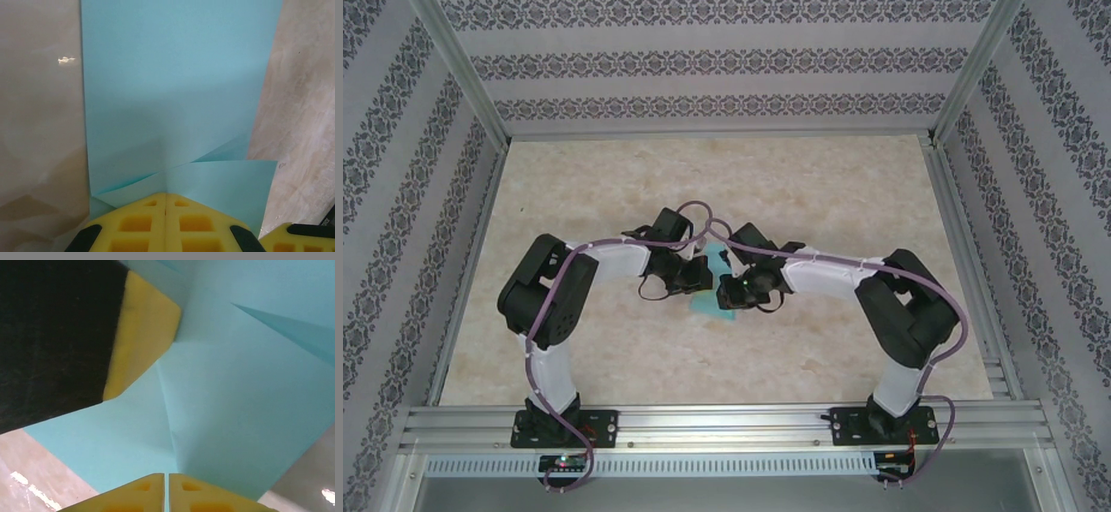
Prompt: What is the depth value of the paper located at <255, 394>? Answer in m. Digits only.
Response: 0.094

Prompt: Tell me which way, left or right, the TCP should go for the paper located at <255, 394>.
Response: right

